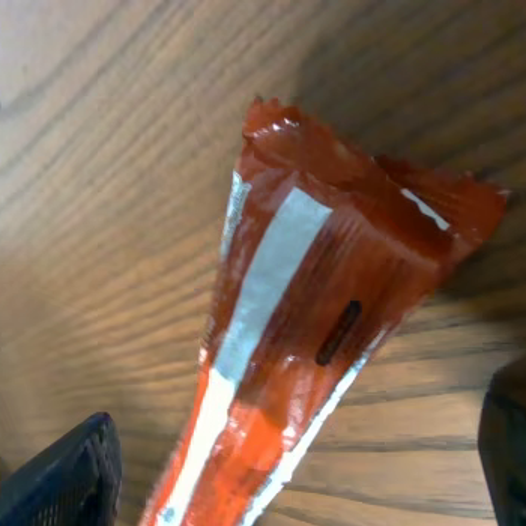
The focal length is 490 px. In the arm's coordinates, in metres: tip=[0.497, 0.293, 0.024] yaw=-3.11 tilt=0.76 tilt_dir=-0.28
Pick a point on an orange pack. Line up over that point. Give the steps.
Orange pack: pixel (355, 226)
Going straight down, the gripper lands at: (307, 433)
Error right in the picture ≈ 0.013 m
Error up in the picture ≈ 0.044 m
Picture right, in the arm's axes = (cos(yaw), sin(yaw)) = (cos(-3.11), sin(-3.11)) = (-1.000, -0.032)
Picture up, in the arm's axes = (-sin(yaw), cos(yaw)) = (0.032, -1.000)
Move = error right × picture right + error up × picture up = 0.013 × (-1.000, -0.032) + 0.044 × (0.032, -1.000) = (-0.012, -0.044) m
Goal = tip + move = (0.497, 0.293) + (-0.012, -0.044) = (0.485, 0.249) m
Length of the move = √((-0.012)² + (-0.044)²) = 0.046 m
Lined up before the move (within 0.02 m)? 0.046 ≥ 0.02, so no
